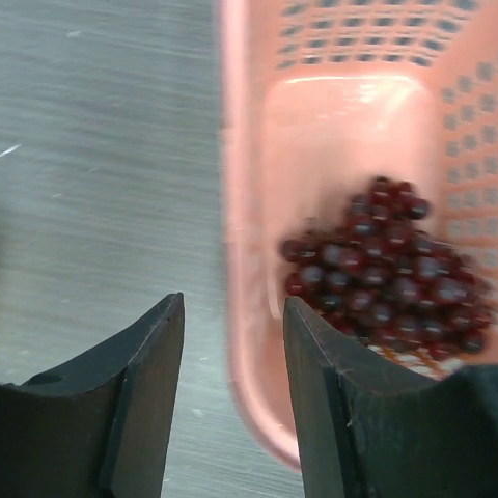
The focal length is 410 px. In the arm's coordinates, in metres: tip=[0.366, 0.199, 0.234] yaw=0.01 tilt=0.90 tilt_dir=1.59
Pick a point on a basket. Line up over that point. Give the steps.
Basket: pixel (447, 95)
Going straight down, the gripper lands at: (236, 292)
Error right in the picture ~ 0.170 m
Error up in the picture ~ 0.149 m
Picture right, in the arm's axes = (cos(yaw), sin(yaw)) = (cos(0.01), sin(0.01)) = (1.000, 0.010)
Picture up, in the arm's axes = (-sin(yaw), cos(yaw)) = (-0.010, 1.000)
Move = error right * picture right + error up * picture up = 0.170 * (1.000, 0.010) + 0.149 * (-0.010, 1.000) = (0.169, 0.151) m
Target = tip + move = (0.366, 0.199) + (0.169, 0.151) = (0.535, 0.350) m
Distance to move = sqrt(0.169**2 + 0.151**2) = 0.227 m
Lined up already (within 0.02 m)? 0.227 >= 0.02, so no
